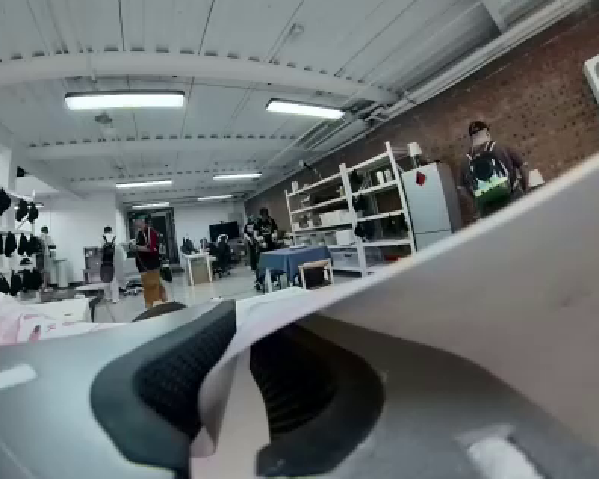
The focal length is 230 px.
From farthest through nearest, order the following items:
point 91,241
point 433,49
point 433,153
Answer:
point 91,241 > point 433,153 > point 433,49

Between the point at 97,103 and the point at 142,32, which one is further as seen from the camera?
the point at 97,103

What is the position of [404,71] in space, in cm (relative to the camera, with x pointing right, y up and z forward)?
(159.2, 220.5, 262.2)

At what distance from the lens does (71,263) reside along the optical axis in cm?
361.6

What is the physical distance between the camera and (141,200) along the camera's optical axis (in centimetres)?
426.0

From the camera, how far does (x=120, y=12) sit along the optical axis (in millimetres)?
803

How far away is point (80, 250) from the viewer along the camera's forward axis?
370.7 centimetres

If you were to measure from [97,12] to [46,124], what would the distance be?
2029mm

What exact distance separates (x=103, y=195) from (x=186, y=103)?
11.591ft

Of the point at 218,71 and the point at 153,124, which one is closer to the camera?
the point at 218,71

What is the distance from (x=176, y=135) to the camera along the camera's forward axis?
2.972 m

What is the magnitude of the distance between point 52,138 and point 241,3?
3.262 metres

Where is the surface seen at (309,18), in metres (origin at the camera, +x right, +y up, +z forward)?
(0.207, 1.929, 1.492)

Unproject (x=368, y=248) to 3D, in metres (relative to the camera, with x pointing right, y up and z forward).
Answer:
(1.194, -0.172, 4.074)

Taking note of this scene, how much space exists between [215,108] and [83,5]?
2003 mm

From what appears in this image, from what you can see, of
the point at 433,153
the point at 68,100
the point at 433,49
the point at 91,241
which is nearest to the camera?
the point at 68,100

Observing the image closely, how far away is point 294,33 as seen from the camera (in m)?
1.640

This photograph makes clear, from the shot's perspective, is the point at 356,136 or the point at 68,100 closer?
the point at 68,100

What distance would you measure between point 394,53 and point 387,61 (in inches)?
5.39

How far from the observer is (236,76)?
1.843m

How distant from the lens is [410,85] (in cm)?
302.8

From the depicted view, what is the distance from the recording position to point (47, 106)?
1.286 m

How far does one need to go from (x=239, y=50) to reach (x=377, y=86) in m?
2.186
